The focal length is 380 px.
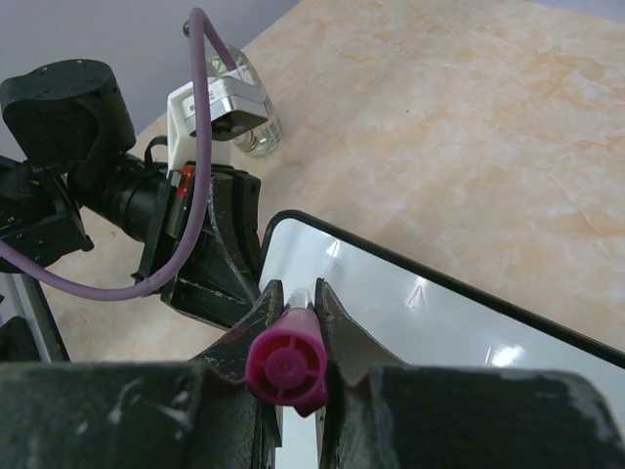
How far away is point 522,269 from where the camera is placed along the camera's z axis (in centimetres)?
32.6

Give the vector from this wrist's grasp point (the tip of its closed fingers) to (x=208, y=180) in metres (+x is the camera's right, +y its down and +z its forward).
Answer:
(-0.047, -0.048, 0.038)

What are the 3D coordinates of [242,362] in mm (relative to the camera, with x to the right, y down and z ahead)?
(-14, 25, 75)

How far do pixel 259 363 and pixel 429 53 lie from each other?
524mm

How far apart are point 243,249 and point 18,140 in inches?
6.11

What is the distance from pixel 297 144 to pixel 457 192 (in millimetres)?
207

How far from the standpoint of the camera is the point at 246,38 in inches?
26.84

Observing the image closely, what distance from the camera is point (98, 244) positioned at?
1.646 feet

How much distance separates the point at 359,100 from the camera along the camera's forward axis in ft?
1.607

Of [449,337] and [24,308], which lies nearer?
[449,337]

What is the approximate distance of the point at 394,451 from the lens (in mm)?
34

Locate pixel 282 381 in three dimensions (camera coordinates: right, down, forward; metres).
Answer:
(-0.006, 0.027, 0.071)

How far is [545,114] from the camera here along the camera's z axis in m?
0.396

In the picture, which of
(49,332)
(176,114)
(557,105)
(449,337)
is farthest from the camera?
(49,332)

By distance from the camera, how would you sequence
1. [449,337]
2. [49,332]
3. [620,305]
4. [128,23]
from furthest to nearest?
[128,23], [49,332], [620,305], [449,337]

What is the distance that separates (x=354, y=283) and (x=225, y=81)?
143mm

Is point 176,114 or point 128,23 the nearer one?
point 176,114

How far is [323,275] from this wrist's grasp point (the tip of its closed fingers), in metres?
0.087

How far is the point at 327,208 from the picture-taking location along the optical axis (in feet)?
1.378

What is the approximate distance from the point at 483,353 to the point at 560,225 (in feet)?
0.699

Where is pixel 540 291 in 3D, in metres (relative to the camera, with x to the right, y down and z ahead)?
(0.188, 0.044, 0.313)

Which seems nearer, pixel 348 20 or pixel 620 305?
pixel 620 305

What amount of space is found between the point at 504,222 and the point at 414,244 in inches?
3.29

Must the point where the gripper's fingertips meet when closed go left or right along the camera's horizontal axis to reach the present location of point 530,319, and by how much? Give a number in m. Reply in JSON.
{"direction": "right", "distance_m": 0.102}

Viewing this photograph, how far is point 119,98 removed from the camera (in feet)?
0.835

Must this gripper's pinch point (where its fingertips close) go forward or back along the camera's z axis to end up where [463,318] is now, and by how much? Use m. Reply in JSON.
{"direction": "forward", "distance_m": 0.040}

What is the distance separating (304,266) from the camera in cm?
24.2
